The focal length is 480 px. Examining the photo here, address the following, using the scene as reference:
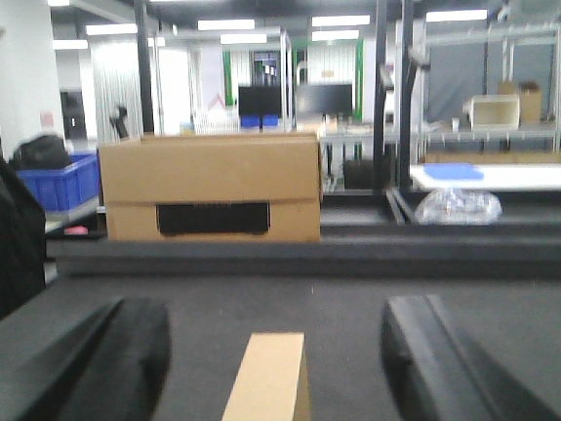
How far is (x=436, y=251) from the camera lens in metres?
0.98

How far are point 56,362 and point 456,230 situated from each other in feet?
4.00

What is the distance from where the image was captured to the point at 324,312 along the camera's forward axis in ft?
2.82

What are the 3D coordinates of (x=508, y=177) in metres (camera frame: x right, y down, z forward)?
(1.037, -0.153, 2.235)

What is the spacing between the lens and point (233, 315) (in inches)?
33.51

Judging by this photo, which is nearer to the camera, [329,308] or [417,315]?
[417,315]

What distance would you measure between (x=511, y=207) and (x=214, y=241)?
4.400ft

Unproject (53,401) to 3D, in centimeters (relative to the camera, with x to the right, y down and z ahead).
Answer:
(-3.3, 2.7, 7.0)

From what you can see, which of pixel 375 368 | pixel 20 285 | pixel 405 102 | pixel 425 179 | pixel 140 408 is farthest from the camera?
pixel 425 179

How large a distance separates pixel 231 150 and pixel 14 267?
0.62 m

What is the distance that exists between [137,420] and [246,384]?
1.155 feet

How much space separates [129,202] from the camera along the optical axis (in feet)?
3.34

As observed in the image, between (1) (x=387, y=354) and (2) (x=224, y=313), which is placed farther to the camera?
(2) (x=224, y=313)

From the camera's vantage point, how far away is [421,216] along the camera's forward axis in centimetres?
171.3

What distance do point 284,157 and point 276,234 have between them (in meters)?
0.17

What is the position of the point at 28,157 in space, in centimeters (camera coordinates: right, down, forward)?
(-87.0, -18.3, 165.6)

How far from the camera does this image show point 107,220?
1004mm

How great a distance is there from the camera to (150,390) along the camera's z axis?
0.294 feet

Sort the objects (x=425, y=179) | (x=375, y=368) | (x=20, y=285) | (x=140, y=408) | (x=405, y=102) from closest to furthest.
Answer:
(x=140, y=408)
(x=375, y=368)
(x=20, y=285)
(x=405, y=102)
(x=425, y=179)

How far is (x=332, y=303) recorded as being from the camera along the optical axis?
0.89 m

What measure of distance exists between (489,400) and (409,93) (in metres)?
1.65

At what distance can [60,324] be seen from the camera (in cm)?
85.0
